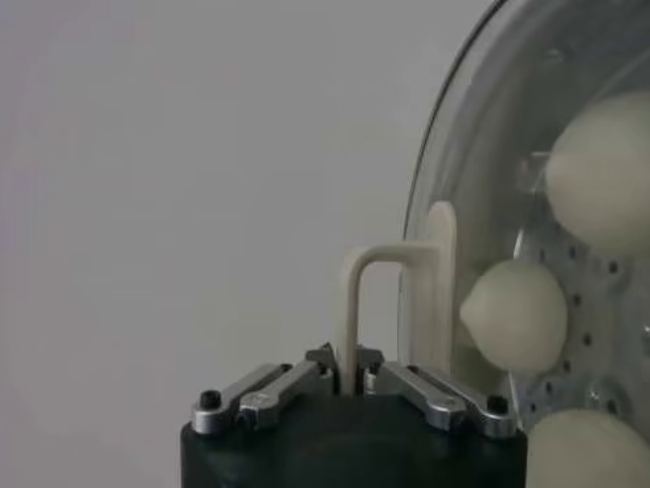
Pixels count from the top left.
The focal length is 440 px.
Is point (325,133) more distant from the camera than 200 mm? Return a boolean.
true
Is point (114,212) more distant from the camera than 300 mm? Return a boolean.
true
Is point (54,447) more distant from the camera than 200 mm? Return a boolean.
true
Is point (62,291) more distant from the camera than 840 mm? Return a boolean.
false
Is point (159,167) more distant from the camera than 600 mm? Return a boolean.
false
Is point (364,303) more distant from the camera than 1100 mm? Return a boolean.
false
